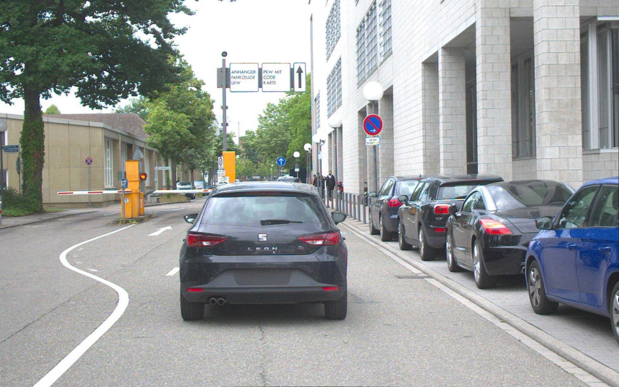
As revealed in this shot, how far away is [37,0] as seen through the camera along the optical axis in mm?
45004

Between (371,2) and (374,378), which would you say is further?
(371,2)

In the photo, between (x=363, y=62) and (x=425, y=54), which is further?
(x=363, y=62)

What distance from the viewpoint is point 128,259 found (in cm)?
2030

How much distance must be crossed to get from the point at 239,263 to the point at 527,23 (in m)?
16.3

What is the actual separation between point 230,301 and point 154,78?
4364 centimetres

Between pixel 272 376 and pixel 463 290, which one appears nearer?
pixel 272 376

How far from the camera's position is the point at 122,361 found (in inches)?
357

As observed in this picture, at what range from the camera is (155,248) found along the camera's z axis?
23.2 metres

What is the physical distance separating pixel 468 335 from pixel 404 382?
8.12 feet

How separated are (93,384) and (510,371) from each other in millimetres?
3192

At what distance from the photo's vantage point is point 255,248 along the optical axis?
1055 centimetres

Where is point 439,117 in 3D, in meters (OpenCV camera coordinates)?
(4.01, -2.17, 33.63)

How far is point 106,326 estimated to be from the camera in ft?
36.6

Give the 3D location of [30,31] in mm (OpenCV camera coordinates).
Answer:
(-11087, -6278, 44280)

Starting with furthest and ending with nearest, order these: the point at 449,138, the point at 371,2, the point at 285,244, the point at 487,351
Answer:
the point at 371,2 > the point at 449,138 > the point at 285,244 > the point at 487,351

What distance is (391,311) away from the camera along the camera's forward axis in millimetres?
12519

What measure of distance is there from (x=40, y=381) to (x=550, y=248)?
18.1 ft

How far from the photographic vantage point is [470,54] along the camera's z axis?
1173 inches

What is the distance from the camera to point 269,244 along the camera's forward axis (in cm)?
1051

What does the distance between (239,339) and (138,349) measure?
41.3 inches

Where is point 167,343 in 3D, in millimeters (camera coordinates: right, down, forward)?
(-1269, 1390, 10019)

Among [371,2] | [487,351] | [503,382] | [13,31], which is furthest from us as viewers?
[371,2]
